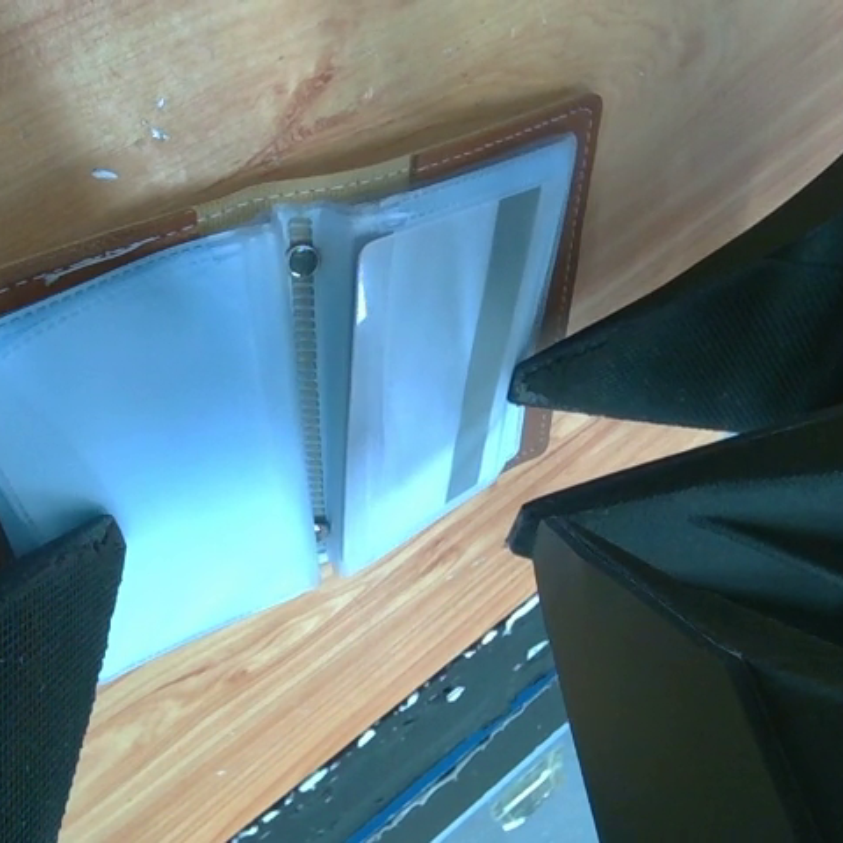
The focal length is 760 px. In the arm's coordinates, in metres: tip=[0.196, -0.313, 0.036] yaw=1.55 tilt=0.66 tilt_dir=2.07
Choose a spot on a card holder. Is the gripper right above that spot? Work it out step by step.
Card holder: pixel (229, 381)
Going straight down, the gripper lands at: (277, 476)
Gap right in the picture ≈ -0.011 m
Gap up in the picture ≈ 0.027 m
Picture right, in the arm's axes = (cos(yaw), sin(yaw)) = (cos(1.55), sin(1.55)) = (0.021, 1.000)
Picture up, in the arm's axes = (-sin(yaw), cos(yaw)) = (-1.000, 0.021)
Move = gap right × picture right + gap up × picture up = -0.011 × (0.021, 1.000) + 0.027 × (-1.000, 0.021) = (-0.027, -0.010) m
Goal = tip + move = (0.196, -0.313) + (-0.027, -0.010) = (0.169, -0.323) m
Distance to move = √((-0.027)² + (-0.010)²) = 0.029 m
Lined up (within 0.02 m)? 0.029 ≥ 0.02, so no
